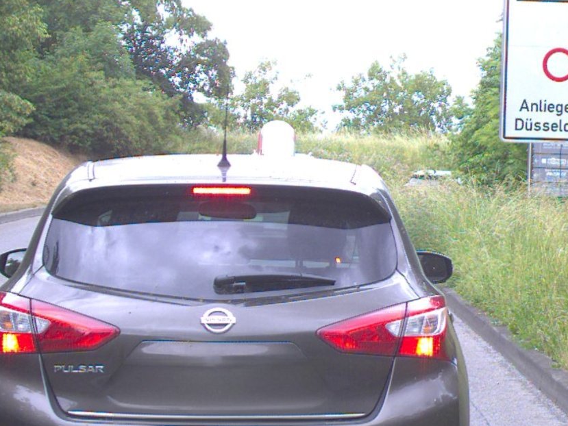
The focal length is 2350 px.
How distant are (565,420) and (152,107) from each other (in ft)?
203

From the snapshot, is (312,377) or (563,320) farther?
(563,320)

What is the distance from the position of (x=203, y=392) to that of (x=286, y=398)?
28cm

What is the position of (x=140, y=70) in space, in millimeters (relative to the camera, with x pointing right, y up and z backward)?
(-4646, 4592, -76481)

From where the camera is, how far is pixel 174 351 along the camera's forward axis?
773 cm

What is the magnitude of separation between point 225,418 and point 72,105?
65.9 m

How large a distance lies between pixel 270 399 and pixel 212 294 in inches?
16.0

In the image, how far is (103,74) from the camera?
73.7 m

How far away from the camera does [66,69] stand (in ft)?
239

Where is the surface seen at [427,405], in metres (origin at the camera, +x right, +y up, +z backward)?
(0.48, -0.64, -7.85)

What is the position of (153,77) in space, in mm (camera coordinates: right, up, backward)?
(-4196, 4308, -75573)

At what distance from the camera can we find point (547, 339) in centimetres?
1772

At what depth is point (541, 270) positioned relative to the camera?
66.0 feet

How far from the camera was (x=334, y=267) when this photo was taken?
796 centimetres

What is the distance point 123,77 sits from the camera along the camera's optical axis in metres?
74.7

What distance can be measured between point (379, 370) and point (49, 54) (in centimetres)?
6584

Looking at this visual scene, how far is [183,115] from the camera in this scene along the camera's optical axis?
77.5 meters

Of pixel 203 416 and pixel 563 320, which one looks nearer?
pixel 203 416

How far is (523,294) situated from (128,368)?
1307 cm

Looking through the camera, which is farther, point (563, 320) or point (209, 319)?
point (563, 320)

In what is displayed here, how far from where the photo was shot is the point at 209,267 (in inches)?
378
